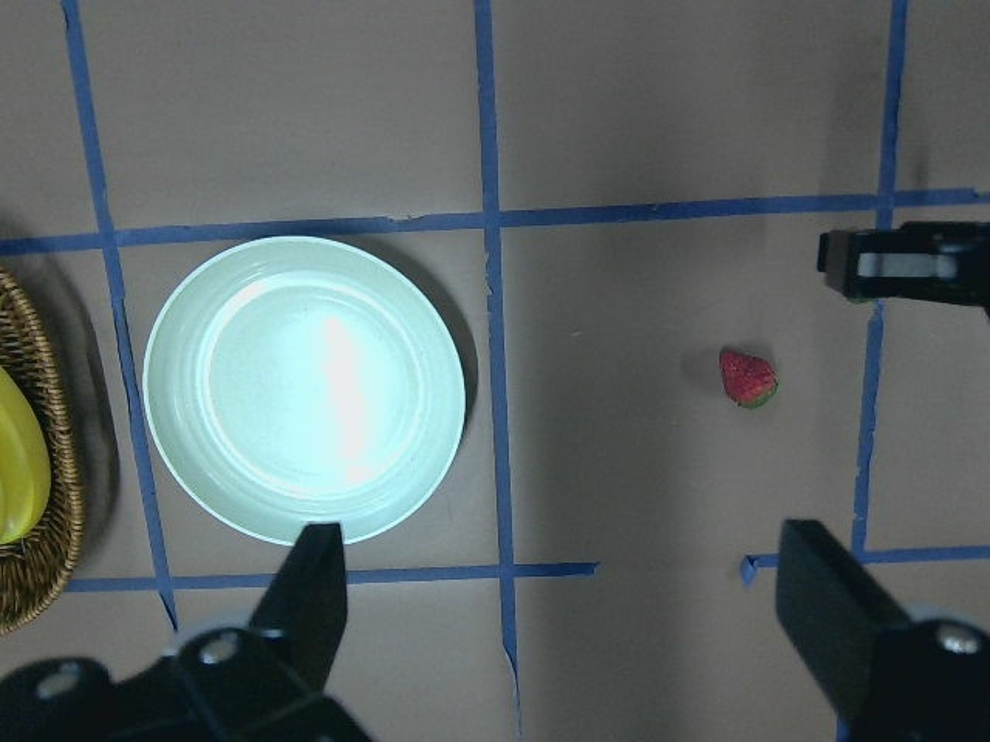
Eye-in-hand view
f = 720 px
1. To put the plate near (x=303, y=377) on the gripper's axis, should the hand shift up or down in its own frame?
Down.
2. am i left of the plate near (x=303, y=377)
No.
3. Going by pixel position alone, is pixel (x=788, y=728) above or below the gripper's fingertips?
Below.
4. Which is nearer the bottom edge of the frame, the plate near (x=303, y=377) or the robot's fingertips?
The robot's fingertips.
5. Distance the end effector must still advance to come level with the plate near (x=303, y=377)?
About 11.6 inches.
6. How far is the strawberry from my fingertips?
About 12.2 inches.
